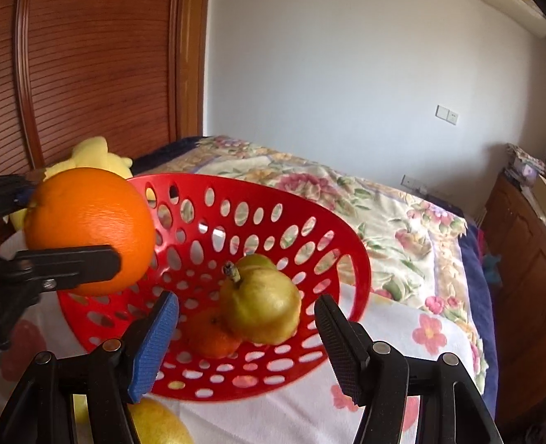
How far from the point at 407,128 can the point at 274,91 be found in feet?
3.39

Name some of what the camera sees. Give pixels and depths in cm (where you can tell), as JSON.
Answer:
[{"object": "small orange fruit", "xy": [209, 335], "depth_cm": 18.2}, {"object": "red basket", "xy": [358, 269], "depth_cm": 17.7}, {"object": "floral blanket", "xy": [389, 212], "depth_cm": 96.7}, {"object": "yellow pear", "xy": [166, 442]}, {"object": "green-yellow pear", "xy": [261, 310], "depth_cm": 15.9}]

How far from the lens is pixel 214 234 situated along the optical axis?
0.931ft

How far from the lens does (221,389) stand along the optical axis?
0.11 m

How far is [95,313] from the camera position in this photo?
0.459 feet

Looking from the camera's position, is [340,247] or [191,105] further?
[191,105]

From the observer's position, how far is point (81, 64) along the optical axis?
0.54m

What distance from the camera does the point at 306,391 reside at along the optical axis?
7.22 inches

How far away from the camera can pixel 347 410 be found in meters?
0.17

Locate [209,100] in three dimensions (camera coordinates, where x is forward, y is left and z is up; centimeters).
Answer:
(204.7, 54.8, 109.4)

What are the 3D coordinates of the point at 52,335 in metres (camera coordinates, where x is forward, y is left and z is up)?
(0.164, 0.220, -0.116)

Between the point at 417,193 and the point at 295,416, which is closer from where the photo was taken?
the point at 295,416

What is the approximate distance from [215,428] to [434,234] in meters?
1.03

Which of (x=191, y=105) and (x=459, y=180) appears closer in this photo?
(x=459, y=180)

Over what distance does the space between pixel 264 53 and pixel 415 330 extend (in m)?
2.00

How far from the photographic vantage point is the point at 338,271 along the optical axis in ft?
0.72

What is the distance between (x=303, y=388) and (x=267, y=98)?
201.3cm

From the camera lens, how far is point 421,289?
25.58 inches
